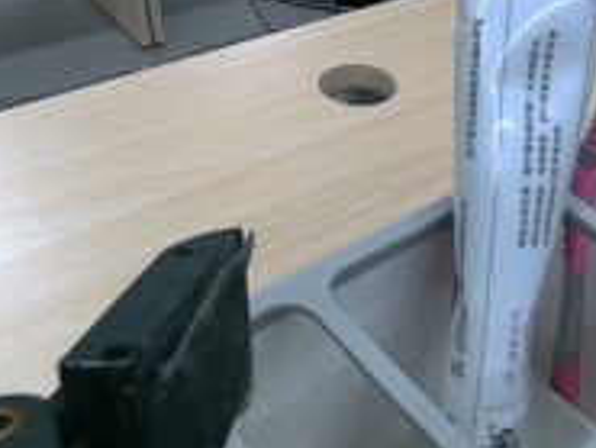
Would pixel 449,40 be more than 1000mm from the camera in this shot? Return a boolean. False
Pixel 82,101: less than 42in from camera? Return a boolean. True
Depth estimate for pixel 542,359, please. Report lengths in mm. Around 221mm.
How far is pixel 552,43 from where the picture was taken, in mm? Around 160mm.
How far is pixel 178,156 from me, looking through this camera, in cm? Around 38.8cm.
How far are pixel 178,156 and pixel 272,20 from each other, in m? Around 1.517m.
